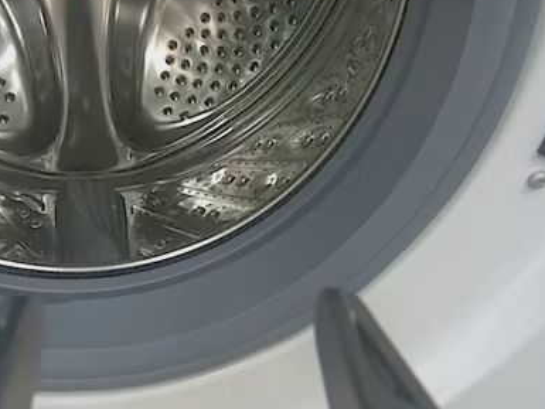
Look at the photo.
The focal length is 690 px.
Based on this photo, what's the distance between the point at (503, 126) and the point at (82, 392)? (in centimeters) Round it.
about 25 cm
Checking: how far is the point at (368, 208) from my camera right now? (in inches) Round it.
about 13 in
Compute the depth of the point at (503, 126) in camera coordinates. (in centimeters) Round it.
about 33 cm
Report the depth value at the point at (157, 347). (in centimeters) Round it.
about 36 cm
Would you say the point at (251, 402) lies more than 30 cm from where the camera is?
yes
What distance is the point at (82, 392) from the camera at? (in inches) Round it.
about 14 in
